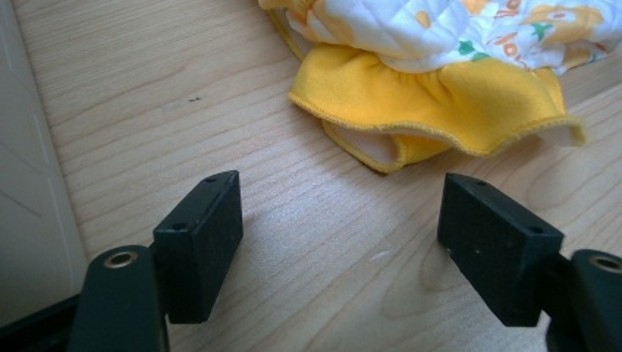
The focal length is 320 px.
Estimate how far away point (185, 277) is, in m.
0.06
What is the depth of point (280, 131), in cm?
12.7
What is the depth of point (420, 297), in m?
0.10
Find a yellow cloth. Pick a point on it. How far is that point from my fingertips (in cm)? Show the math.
Where the fingertips would meet: pixel (338, 197), depth ≈ 11.4 cm
Yellow cloth: pixel (398, 115), depth ≈ 11.0 cm
Ahead = object depth − fingertip depth = 11.0 − 11.4 = -0.4 cm
Right of the fingertips ≈ 2.0 cm
Down from the fingertips ≈ -2.9 cm
Distance = √(ahead² + right² + down²) = √((-0.4)² + 2.0² + (-2.9)²) = 3.5 cm
